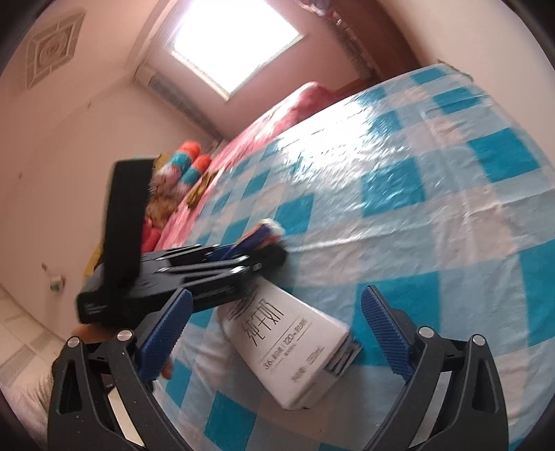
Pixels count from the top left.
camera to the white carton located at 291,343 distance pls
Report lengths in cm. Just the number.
10.6
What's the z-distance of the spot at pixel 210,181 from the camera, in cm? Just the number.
134.1
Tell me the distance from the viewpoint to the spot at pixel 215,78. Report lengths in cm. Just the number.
242.7
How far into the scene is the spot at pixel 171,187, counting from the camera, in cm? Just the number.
206.5
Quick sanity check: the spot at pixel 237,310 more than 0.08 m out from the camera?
yes
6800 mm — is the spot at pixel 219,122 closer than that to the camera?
yes
